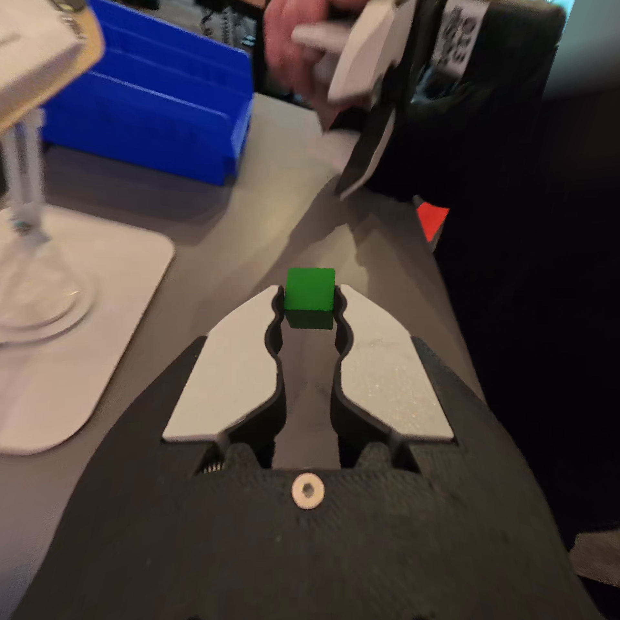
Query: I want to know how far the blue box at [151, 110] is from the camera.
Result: 296mm.
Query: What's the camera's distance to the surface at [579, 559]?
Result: 1047mm.
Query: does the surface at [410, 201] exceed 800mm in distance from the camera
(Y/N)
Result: N.
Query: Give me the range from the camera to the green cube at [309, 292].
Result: 129mm.
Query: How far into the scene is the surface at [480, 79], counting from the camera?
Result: 199mm.
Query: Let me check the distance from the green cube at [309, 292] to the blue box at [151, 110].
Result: 328mm.
